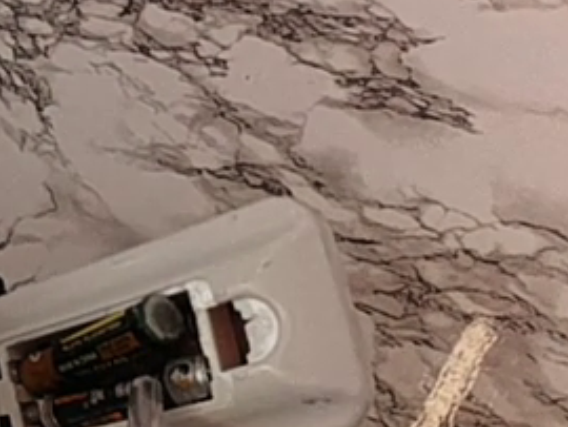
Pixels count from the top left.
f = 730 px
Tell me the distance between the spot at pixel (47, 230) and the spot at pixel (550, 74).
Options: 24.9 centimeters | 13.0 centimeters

24.9 centimeters

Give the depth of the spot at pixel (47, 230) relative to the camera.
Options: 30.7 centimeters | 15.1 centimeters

30.7 centimeters

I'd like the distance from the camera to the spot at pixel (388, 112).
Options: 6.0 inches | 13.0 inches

13.0 inches

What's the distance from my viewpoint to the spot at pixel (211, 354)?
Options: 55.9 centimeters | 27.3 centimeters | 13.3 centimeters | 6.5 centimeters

13.3 centimeters

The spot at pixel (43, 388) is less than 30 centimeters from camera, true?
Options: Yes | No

Yes

